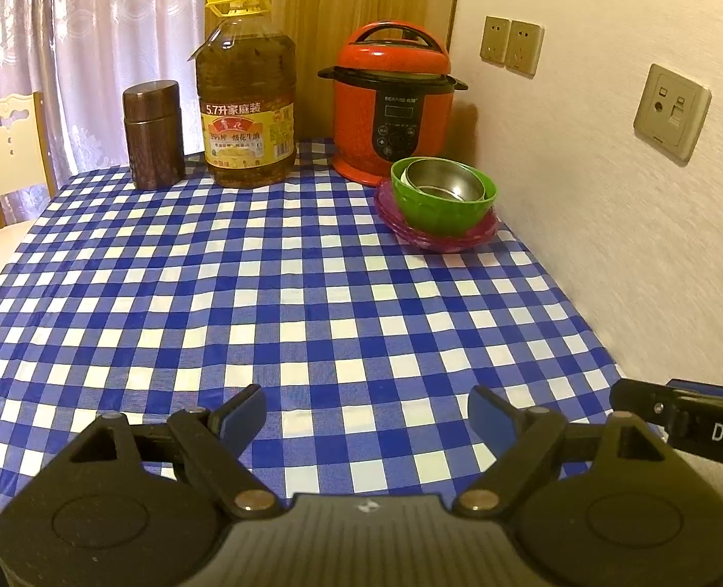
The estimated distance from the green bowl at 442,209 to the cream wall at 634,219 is 0.24 meters.
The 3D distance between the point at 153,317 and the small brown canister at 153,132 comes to 0.37 meters.
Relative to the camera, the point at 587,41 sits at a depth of 0.35 meters.
